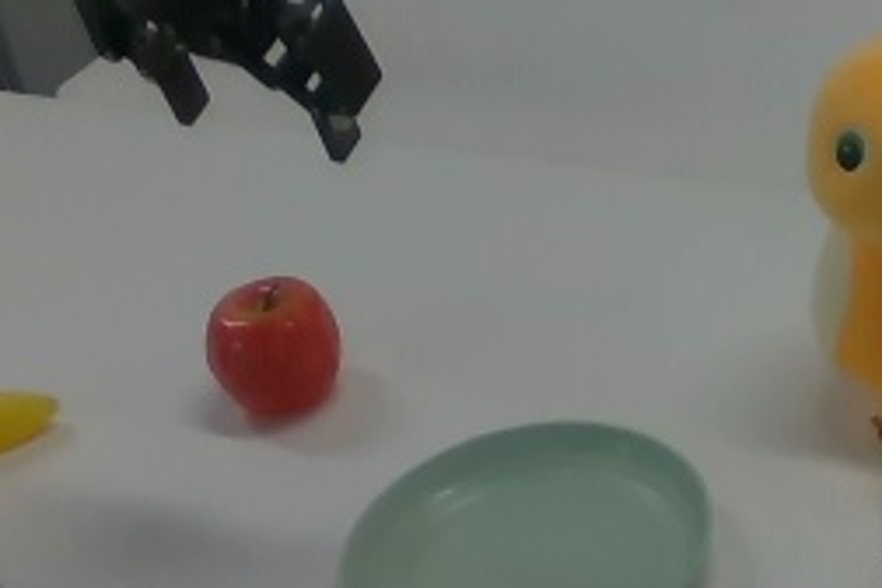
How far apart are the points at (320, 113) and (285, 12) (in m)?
0.061
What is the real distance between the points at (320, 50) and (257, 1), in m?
0.037
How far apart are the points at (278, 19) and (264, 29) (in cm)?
0.8
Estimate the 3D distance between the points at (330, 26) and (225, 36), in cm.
5.2
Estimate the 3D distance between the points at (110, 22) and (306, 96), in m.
0.110
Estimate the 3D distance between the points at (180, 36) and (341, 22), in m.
0.082
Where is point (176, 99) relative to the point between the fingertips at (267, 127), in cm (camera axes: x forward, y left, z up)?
-0.4, 4.6, 1.4
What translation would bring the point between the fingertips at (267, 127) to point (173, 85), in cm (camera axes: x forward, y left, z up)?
-0.9, 4.6, 2.1
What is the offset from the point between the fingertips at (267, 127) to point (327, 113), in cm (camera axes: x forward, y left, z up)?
-4.8, -3.9, 0.3
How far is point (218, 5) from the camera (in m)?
0.973
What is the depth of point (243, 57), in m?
1.009
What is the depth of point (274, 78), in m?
1.013
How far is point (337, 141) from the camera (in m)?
1.057
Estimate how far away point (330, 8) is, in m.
0.990
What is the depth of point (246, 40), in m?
1.007
